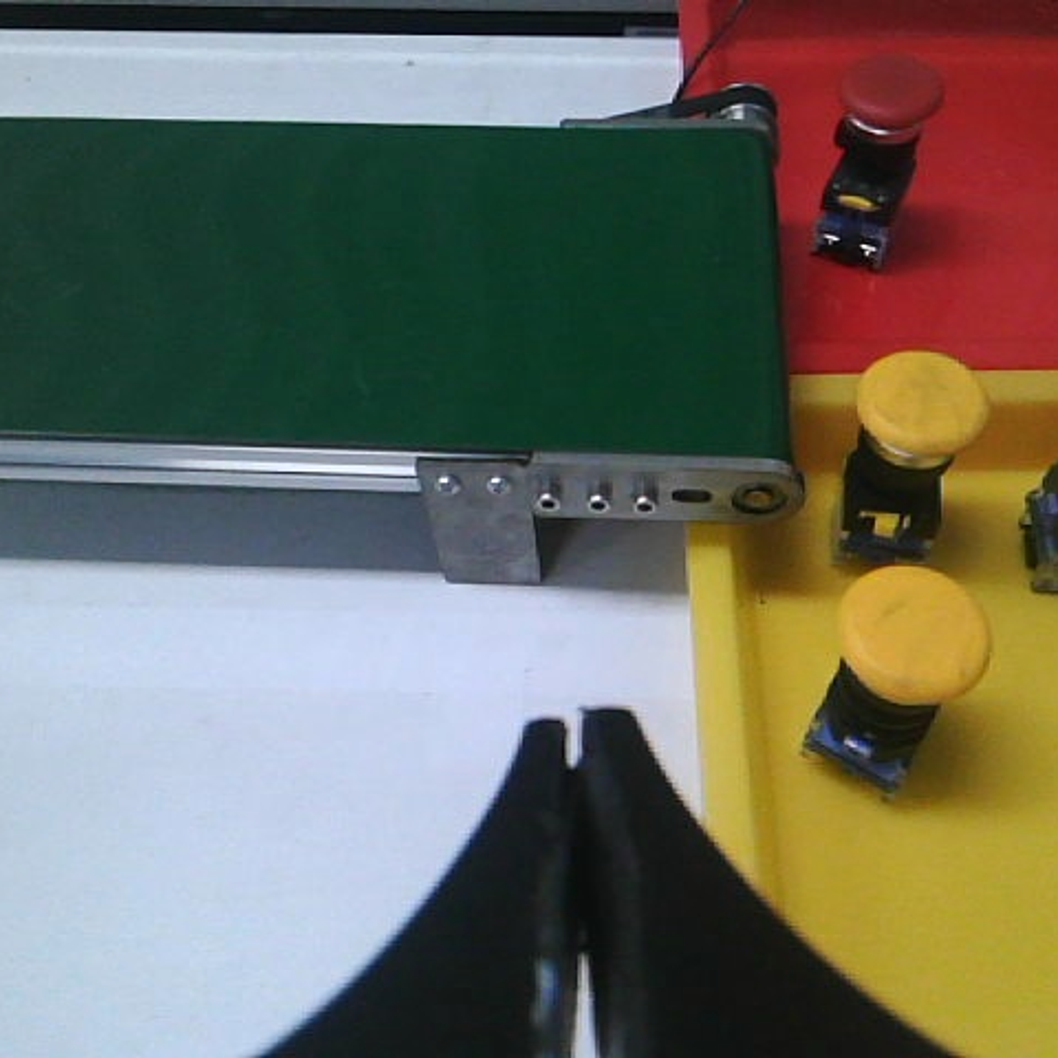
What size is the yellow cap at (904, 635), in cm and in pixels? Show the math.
Actual size ≈ 3.6 cm
Edges: (840, 635), (988, 635)
Apparent size = 988 − 840 = 148 px
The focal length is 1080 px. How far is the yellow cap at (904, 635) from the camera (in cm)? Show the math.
Depth = focal length × actual size / apparent size = 1080 × 3.6 / 148 = 26.3 cm
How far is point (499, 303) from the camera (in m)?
0.35
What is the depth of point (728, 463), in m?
0.31
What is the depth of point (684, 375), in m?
0.33
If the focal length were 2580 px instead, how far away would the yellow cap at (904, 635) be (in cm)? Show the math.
Depth = focal length × actual size / apparent size = 2580 × 3.6 / 148 = 62.8 cm
